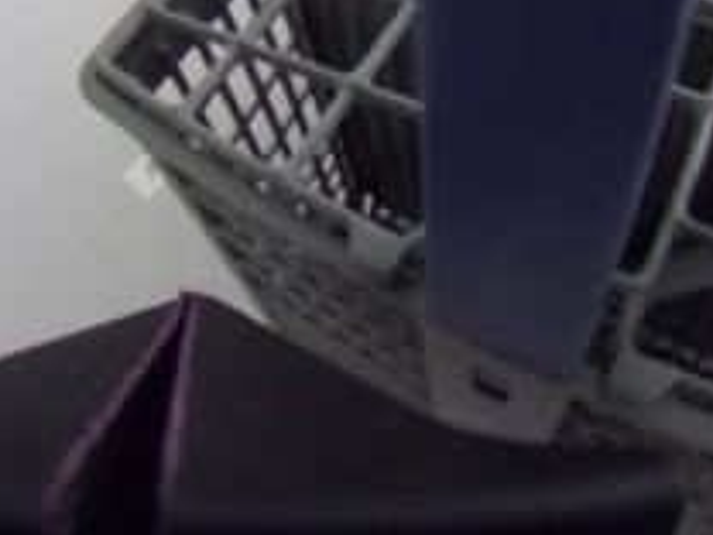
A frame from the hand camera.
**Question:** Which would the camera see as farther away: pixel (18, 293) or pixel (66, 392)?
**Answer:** Pixel (18, 293)

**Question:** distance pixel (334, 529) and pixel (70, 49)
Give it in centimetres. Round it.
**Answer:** 28 centimeters

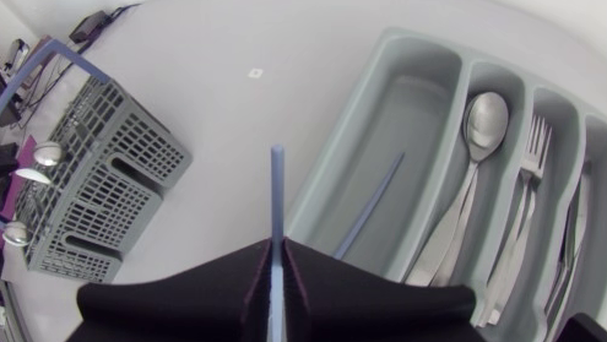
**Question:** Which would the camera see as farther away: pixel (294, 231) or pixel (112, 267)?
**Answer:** Pixel (112, 267)

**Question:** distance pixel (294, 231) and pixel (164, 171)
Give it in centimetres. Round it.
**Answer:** 18 centimeters

